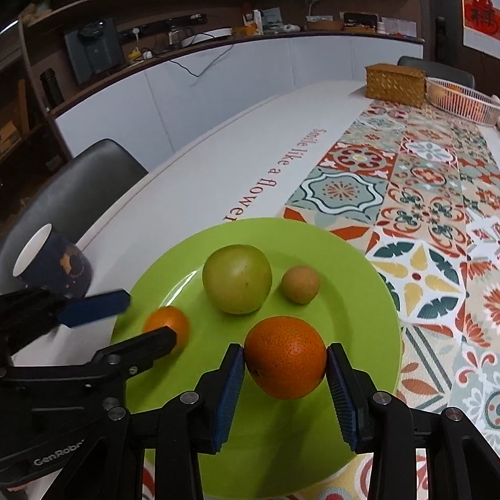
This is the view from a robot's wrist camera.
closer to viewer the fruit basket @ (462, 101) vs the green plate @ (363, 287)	the green plate
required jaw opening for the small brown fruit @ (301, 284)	2.7 cm
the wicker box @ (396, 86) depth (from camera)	45.9 cm
